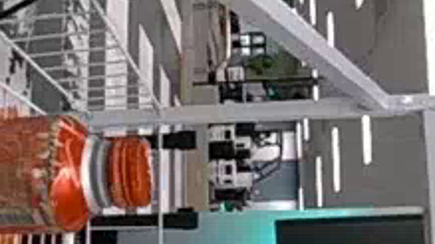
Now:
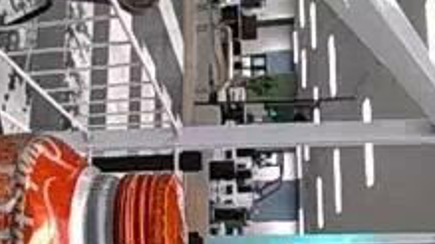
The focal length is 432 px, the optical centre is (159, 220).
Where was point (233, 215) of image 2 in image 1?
[233, 195]
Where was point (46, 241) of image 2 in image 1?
[68, 175]
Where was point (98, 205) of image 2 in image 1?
[97, 156]
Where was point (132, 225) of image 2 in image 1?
[117, 167]
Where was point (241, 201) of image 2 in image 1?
[240, 181]
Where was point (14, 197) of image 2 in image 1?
[49, 150]
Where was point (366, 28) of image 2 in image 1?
[280, 37]
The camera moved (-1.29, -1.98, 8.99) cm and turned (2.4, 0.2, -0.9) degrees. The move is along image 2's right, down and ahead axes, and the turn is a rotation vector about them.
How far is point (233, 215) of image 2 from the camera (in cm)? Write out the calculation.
Same point in image 1: (233, 195)
Lens distortion: small
Without the rotation = (233, 195) rotated by (-2.4, -0.2, 0.9) degrees = (232, 214)
Parallax in x = 232 - 233 = -1 px, too small to triangulate
Depth by eye ≈ 843.2 cm
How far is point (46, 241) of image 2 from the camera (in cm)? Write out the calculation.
Same point in image 1: (68, 175)
Lens distortion: small
Without the rotation = (68, 175) rotated by (-2.4, -0.2, 0.9) degrees = (67, 192)
Parallax in y = 192 - 241 = -49 px
Pixels from centre = 192 - 220 = -28 px
Depth = (focal length * move down - pixels from centre * move ahead) / parallax = (432 * (-1.98) - (-28) * 8.99) / (-49) = (-855.36 - (-251.72)) / (-49) = -603.64 / (-49) = 12.3 cm
